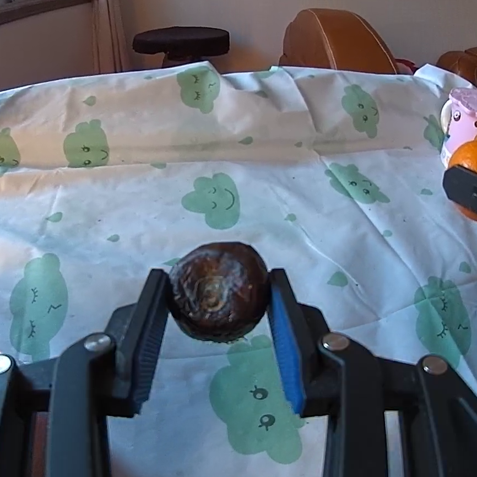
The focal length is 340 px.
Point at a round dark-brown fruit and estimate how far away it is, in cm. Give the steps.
Pixel: (218, 293)
Edges: (171, 292), (269, 292)
Size in pixels = 269 - 171 = 98 px
True size ≈ 3.3 cm
Distance from the camera = focal length · true size / size in pixels = 340 · 3.3 / 98 = 11.4 cm
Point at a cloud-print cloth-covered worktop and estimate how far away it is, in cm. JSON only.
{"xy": [128, 213], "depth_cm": 24.4}
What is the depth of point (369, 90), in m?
0.348
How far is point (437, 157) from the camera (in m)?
0.330
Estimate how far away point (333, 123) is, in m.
0.327
